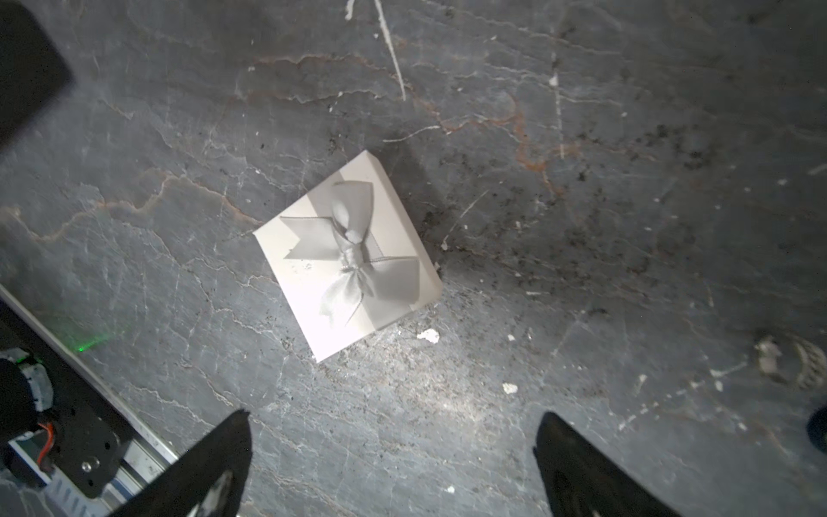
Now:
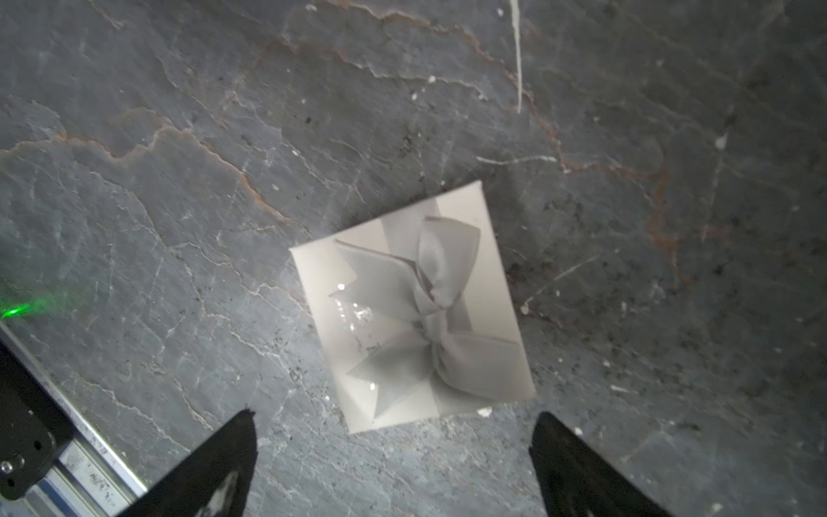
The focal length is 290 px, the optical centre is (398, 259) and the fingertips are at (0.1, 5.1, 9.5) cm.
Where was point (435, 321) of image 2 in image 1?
[352, 254]
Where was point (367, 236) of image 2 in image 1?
[300, 209]
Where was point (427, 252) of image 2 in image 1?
[336, 207]
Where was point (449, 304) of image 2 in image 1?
[360, 240]
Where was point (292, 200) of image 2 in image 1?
[261, 206]
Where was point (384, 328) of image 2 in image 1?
[322, 271]
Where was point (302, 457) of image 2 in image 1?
[303, 413]
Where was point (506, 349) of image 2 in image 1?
[408, 263]
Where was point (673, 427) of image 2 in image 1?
[584, 315]
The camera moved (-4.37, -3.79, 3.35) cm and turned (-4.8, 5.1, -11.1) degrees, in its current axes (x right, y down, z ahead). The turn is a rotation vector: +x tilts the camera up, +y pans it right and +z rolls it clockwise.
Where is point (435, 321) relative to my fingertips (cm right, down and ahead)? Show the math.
Same point in image 1: (352, 254)
Lens distortion: small
Without the rotation = (352, 254) rotated by (4.8, -5.1, 11.1) degrees = (329, 218)
Parallax in x = 329 - 435 = -106 px
Pixels from centre = 329 - 398 = -69 px
Depth = (focal length * move right - pixels from centre * move ahead) / parallax = (290 * (-4.37) - (-69) * 3.35) / (-106) = (-1267.3 - (-231.15)) / (-106) = -1036.15 / (-106) = 9.8 cm
Right of the camera = (x - centre x) * depth / focal length = (435 - 398) * 9.8 / 290 = 1.3 cm
Down from the camera = (y - centre y) * depth / focal length = (321 - 259) * 9.8 / 290 = 2.1 cm
From the fingertips = (right, down, depth) - fingertips = (1.3, 2.1, 9.8) - (0.1, 5.1, 9.5) = (1.2, -3.0, 0.3) cm
Between the fingers? no
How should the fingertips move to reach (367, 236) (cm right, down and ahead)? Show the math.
Same point in image 1: (300, 209)
Lens distortion: small
Without the rotation = (300, 209) rotated by (4.8, -5.1, 11.1) degrees = (283, 160)
Parallax in x = 283 - 367 = -84 px
Pixels from centre = 283 - 398 = -115 px
Depth = (focal length * move right - pixels from centre * move ahead) / parallax = (290 * (-4.37) - (-115) * 3.35) / (-84) = (-1267.3 - (-385.25)) / (-84) = -882.05 / (-84) = 10.5 cm
Right of the camera = (x - centre x) * depth / focal length = (367 - 398) * 10.5 / 290 = -1.1 cm
Down from the camera = (y - centre y) * depth / focal length = (236 - 259) * 10.5 / 290 = -0.8 cm
From the fingertips = (right, down, depth) - fingertips = (-1.1, -0.8, 10.5) - (0.1, 5.1, 9.5) = (-1.2, -5.9, 1.0) cm
Between the fingers? no
